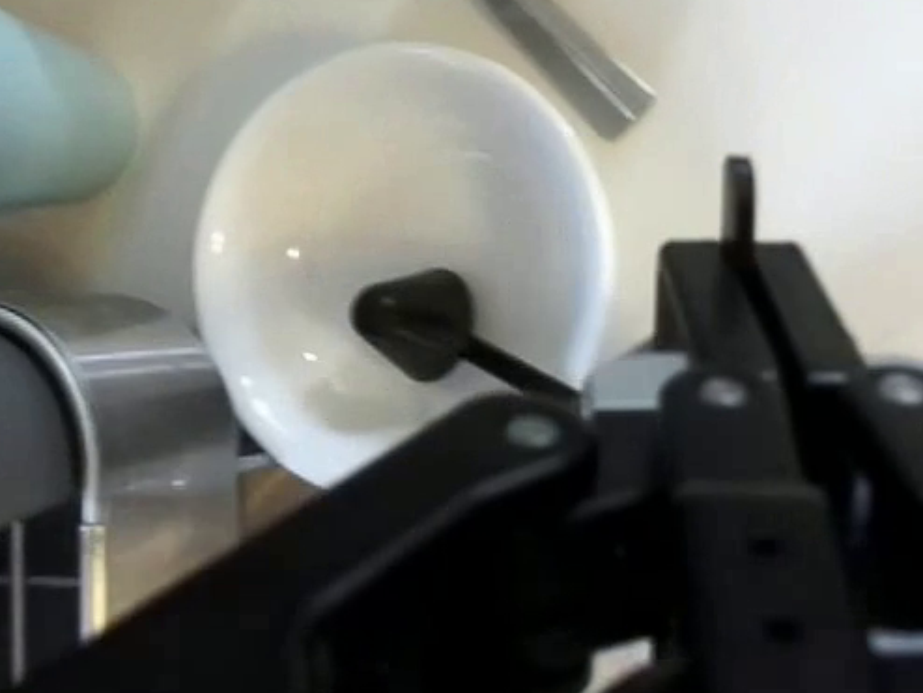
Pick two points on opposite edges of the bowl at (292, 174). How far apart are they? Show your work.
Real size ≈ 13.4 cm
Edges: (199, 328), (588, 159)
Apparent size = √((588 - 199)² + (328 - 159)²) = 424 px
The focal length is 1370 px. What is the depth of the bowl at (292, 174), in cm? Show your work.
Depth = focal length · real size / apparent size = 1370 · 13.4 / 424 = 43.3 cm
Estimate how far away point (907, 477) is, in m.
0.11
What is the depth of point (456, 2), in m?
0.44
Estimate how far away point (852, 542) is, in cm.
12.6
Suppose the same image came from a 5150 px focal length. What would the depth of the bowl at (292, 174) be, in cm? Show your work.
Depth = focal length · real size / apparent size = 5150 · 13.4 / 424 = 162.8 cm
